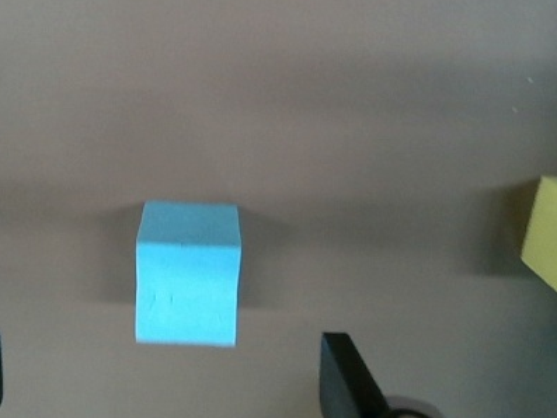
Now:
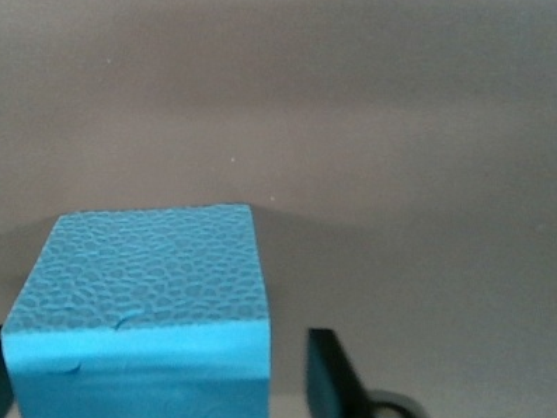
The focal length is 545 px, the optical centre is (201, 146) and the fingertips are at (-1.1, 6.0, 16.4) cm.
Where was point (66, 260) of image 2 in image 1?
[155, 219]
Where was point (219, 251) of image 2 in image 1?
[222, 222]
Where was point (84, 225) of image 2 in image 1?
[160, 207]
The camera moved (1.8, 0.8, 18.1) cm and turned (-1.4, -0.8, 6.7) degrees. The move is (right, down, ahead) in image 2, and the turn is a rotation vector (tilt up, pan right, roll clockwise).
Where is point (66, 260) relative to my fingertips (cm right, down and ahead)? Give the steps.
In image 1: (155, 219)
Lens distortion: small
Corrected for the turn = (155, 219) rotated by (1.4, 0.8, -6.7) degrees = (171, 210)
Parallax in x = 171 - 66 = 105 px
Pixels from centre = 171 - 201 = -30 px
Depth = (focal length · move right - pixels from centre · move ahead) / parallax = (545 · 1.8 - (-30) · 18.1) / 105 = (981 - (-543)) / 105 = 1524 / 105 = 14.5 cm
Right of the camera = (x - centre x) · depth / focal length = (66 - 201) · 14.5 / 545 = -3.6 cm
Down from the camera = (y - centre y) · depth / focal length = (260 - 146) · 14.5 / 545 = 3.0 cm
Offset = (right, down, depth) - fingertips = (-3.6, 3.0, 14.5) - (-1.1, 6.0, 16.4) = (-2.5, -3.0, -1.9) cm
If I closed now, would that point be between the fingertips? no
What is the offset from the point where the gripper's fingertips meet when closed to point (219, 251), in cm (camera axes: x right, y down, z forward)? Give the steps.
In image 1: (222, 222)
Lens distortion: small
Corrected for the turn = (222, 222) rotated by (1.4, 0.8, -6.7) degrees = (237, 205)
Parallax in y = 205 - 251 = -46 px
Pixels from centre = 205 - 146 = 59 px
Depth = (focal length · move down - pixels from centre · move ahead) / parallax = (545 · 0.8 - 59 · 18.1) / (-46) = (436 - 1067.9) / (-46) = -631.9 / (-46) = 13.7 cm
Right of the camera = (x - centre x) · depth / focal length = (219 - 201) · 13.7 / 545 = 0.5 cm
Down from the camera = (y - centre y) · depth / focal length = (251 - 146) · 13.7 / 545 = 2.6 cm
Offset = (right, down, depth) - fingertips = (0.5, 2.6, 13.7) - (-1.1, 6.0, 16.4) = (1.6, -3.4, -2.7) cm
If I closed now, would that point be between the fingertips? no
